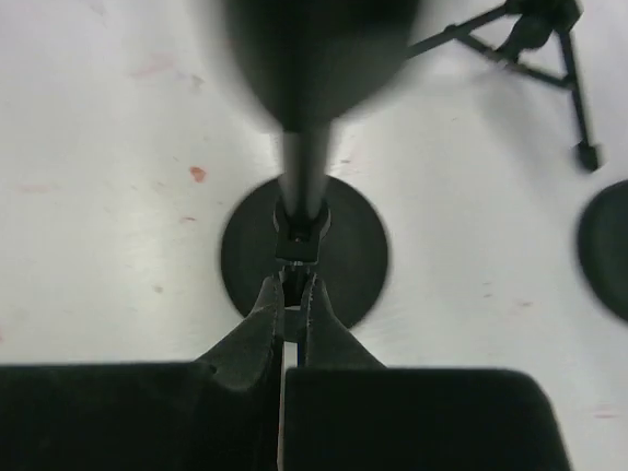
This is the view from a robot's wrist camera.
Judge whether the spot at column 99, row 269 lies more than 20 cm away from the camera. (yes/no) yes
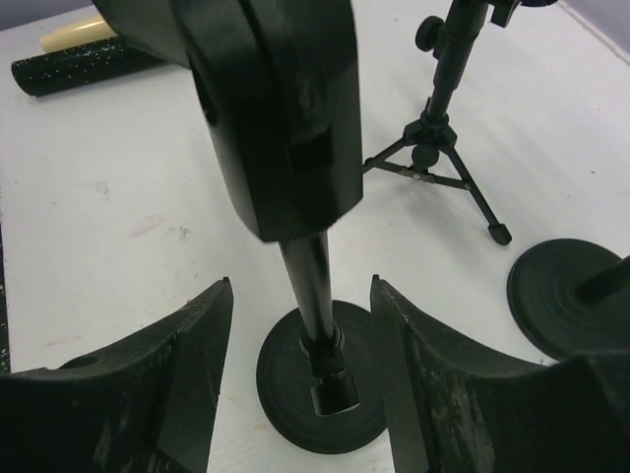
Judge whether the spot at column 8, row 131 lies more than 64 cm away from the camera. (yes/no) no
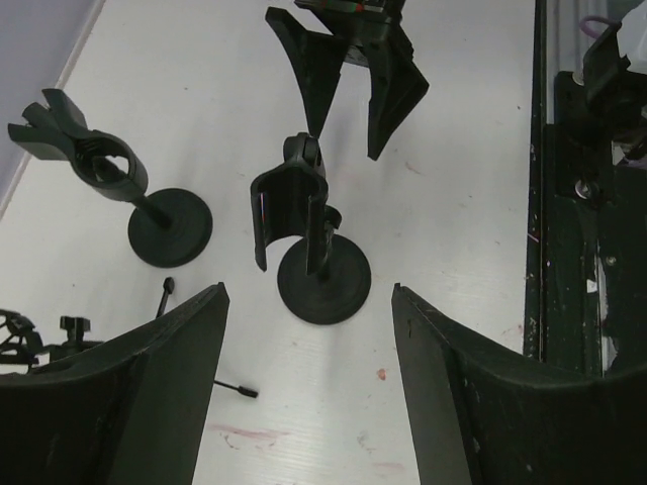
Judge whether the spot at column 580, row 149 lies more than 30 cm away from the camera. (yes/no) yes
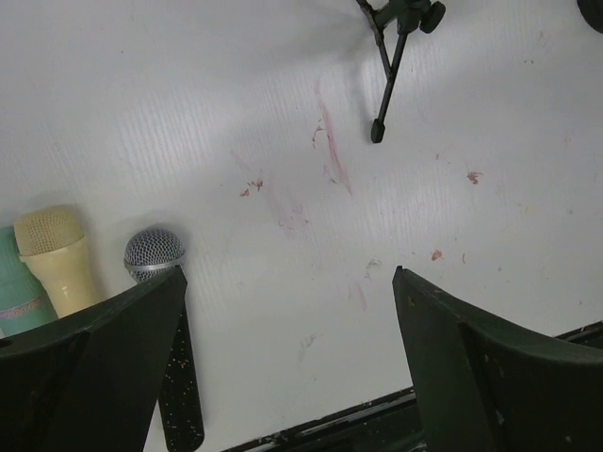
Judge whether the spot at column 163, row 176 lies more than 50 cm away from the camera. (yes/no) no
